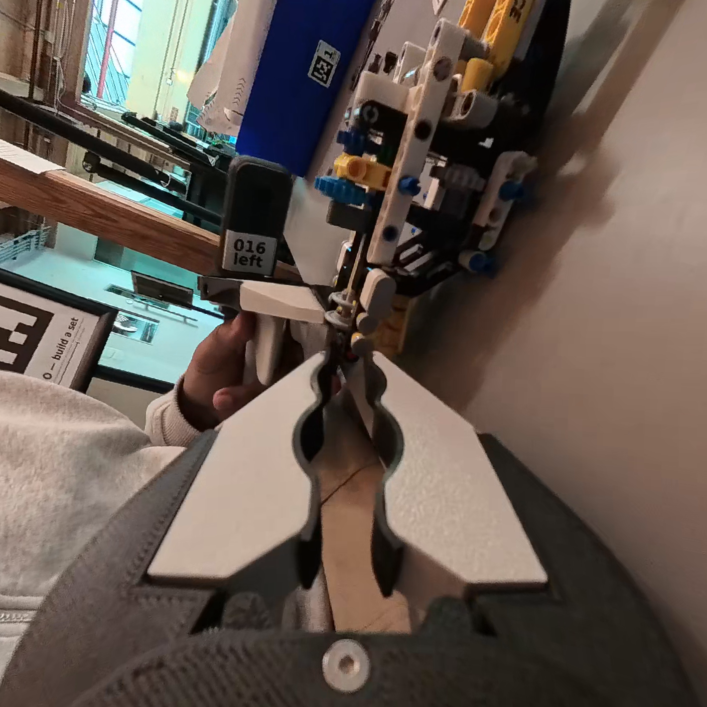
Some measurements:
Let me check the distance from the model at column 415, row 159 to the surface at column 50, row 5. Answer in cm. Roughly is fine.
About 663 cm

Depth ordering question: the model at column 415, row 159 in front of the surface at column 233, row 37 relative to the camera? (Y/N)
Y

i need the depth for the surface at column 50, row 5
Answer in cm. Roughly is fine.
About 463 cm

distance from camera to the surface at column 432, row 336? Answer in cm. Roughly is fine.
About 17 cm

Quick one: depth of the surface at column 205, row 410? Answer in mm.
About 319 mm

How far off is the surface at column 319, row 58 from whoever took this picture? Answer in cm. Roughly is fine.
About 54 cm

